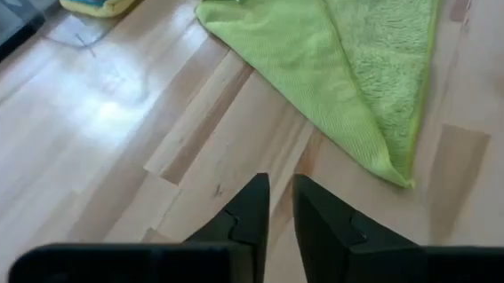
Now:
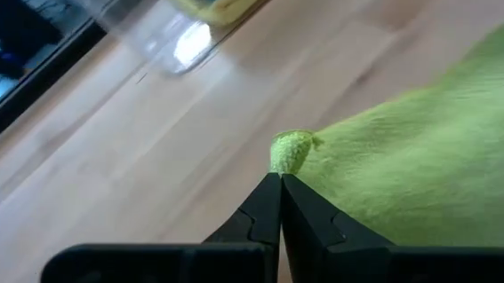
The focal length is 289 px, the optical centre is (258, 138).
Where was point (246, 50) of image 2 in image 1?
[130, 25]
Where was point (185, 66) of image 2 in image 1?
[91, 41]
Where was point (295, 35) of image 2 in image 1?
[158, 13]
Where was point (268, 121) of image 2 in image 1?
[148, 50]
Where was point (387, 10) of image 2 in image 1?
out of view
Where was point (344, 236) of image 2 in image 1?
on the gripper
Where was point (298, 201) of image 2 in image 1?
on the gripper
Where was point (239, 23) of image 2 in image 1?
[124, 15]
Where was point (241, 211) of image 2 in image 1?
on the gripper
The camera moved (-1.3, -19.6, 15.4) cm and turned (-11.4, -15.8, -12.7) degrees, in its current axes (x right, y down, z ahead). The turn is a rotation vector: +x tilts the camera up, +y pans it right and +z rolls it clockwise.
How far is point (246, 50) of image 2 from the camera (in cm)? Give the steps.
Match in image 1: (130, 25)
Lens distortion: small
Corrected for the turn = (130, 25) rotated by (11.4, 15.8, 12.7) degrees = (242, -55)
Parallax in y = -55 - 50 = -105 px
Pixels from centre = -55 - 138 = -193 px
Depth = (focal length * move down - pixels from centre * move ahead) / parallax = (289 * (-19.6) - (-193) * 15.4) / (-105) = (-5664.4 - (-2972.2)) / (-105) = -2692.2 / (-105) = 25.6 cm
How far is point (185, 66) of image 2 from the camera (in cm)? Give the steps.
Match in image 1: (91, 41)
Lens distortion: small
Corrected for the turn = (91, 41) rotated by (11.4, 15.8, 12.7) degrees = (204, -41)
Parallax in y = -41 - 66 = -107 px
Pixels from centre = -41 - 138 = -179 px
Depth = (focal length * move down - pixels from centre * move ahead) / parallax = (289 * (-19.6) - (-179) * 15.4) / (-107) = (-5664.4 - (-2756.6)) / (-107) = -2907.8 / (-107) = 27.2 cm
